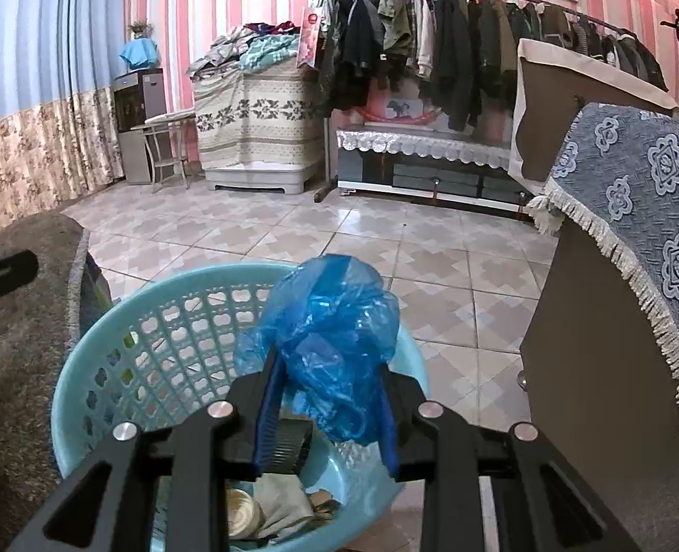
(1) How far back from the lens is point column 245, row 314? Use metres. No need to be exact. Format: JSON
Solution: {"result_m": 0.3}
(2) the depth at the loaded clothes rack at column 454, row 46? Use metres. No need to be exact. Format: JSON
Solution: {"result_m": 1.2}
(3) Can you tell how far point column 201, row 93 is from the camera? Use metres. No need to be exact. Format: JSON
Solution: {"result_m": 1.7}
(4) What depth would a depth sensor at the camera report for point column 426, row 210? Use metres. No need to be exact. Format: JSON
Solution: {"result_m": 1.7}
